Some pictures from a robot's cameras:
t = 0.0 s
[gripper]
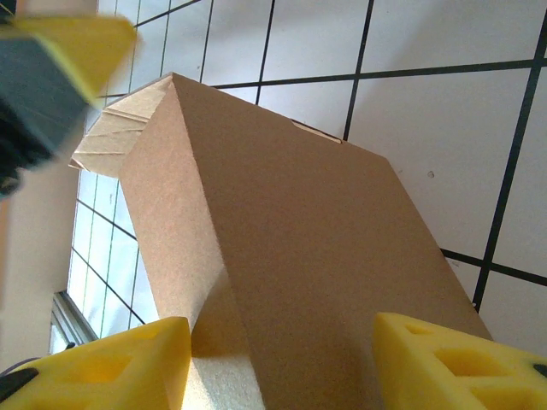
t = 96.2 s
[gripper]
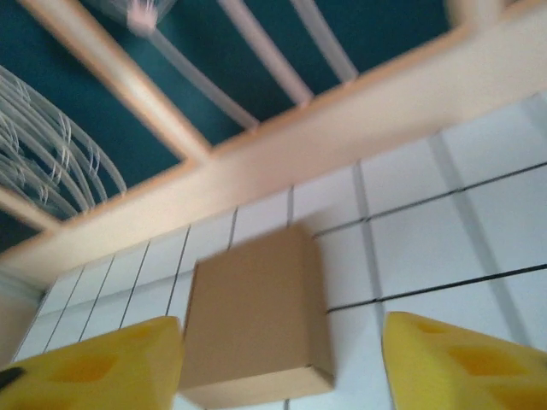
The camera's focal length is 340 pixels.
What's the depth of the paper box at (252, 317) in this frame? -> 32.4 centimetres
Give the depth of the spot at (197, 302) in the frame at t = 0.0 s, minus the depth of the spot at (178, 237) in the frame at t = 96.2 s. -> -48.3 centimetres
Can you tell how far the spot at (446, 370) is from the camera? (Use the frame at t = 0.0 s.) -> 6.1 centimetres
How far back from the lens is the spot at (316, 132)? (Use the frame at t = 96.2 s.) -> 42.0 centimetres
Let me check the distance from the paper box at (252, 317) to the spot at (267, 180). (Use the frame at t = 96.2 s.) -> 21.8 centimetres
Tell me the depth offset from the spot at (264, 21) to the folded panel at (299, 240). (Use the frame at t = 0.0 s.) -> -19.0 centimetres
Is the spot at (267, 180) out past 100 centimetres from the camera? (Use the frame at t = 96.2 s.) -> No
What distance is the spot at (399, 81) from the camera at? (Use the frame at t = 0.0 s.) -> 20.8 centimetres
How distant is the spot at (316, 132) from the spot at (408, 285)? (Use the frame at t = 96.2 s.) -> 21.0 centimetres
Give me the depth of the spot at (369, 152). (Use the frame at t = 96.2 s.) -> 43.7 centimetres
